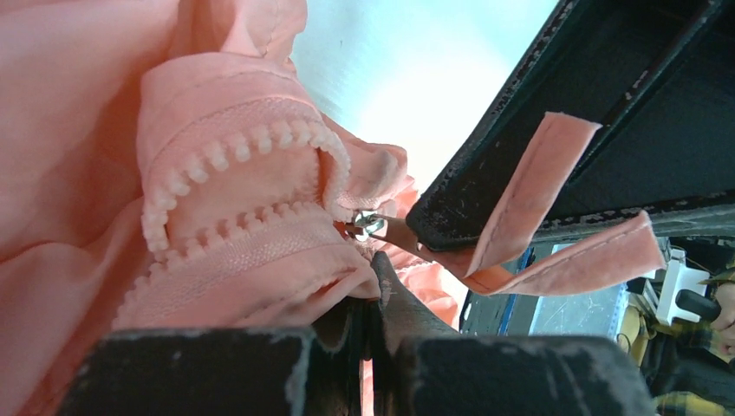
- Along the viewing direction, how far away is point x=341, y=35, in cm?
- Point x=341, y=35 sits about 13.9 cm away.
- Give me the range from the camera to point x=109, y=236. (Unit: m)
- Roughly 0.086 m.
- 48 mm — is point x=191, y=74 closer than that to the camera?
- No.
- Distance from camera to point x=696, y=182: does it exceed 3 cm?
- Yes.
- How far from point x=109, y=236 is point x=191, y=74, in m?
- Approximately 0.043 m.
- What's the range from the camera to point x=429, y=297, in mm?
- Roughly 161 mm.
